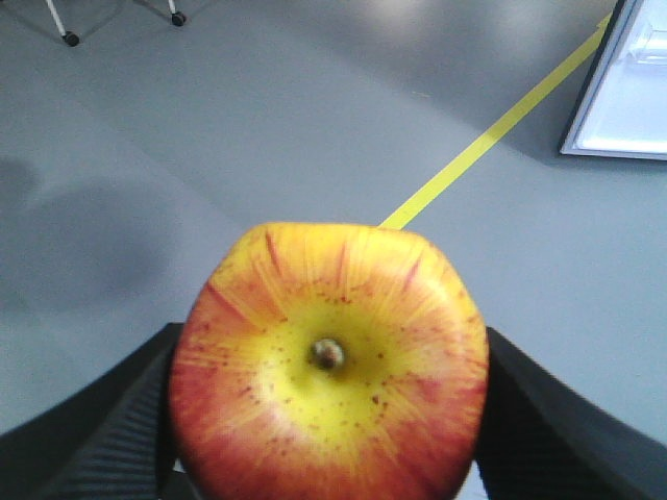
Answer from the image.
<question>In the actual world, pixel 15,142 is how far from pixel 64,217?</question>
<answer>The distance is about 44cm.</answer>
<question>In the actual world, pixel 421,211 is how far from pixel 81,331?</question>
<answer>The distance is about 96cm.</answer>
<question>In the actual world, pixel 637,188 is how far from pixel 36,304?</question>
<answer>The distance is about 170cm.</answer>
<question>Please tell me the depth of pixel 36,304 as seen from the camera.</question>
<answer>Close to 134cm.</answer>
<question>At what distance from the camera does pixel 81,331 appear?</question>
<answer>It's roughly 129cm from the lens.</answer>
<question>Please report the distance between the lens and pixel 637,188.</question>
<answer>Its depth is about 151cm.</answer>
